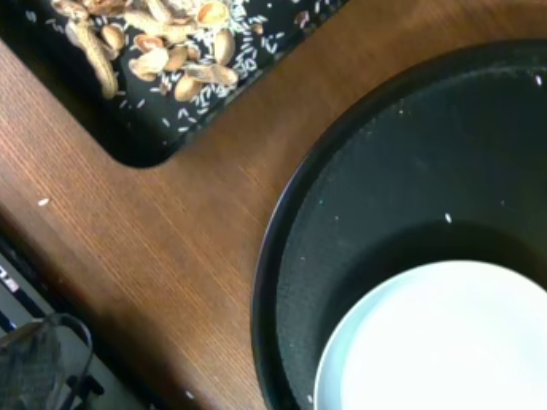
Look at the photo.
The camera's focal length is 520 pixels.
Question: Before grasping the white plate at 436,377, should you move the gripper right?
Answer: Yes.

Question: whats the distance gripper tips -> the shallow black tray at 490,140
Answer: The fingertips are 28.7 centimetres from the shallow black tray at 490,140.

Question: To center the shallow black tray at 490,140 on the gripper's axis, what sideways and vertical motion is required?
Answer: Aligning the claw with the shallow black tray at 490,140 in the gripper frame takes 11.8 centimetres right and 6.8 centimetres down.

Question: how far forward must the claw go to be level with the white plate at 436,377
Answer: 19.1 centimetres along the approach axis.

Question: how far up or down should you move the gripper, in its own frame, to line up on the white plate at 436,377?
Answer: 22.5 centimetres down relative to the gripper axis.

